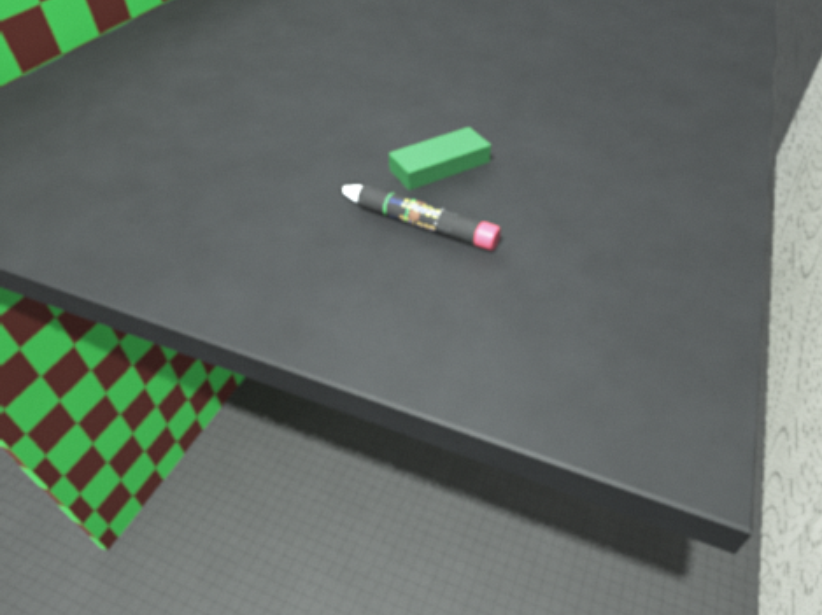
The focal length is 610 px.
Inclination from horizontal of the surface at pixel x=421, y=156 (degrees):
1 deg
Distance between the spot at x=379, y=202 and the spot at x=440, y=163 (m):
0.071 m
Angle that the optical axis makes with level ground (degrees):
47 deg
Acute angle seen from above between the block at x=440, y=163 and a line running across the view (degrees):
30 deg
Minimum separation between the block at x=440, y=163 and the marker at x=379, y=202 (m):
0.025 m
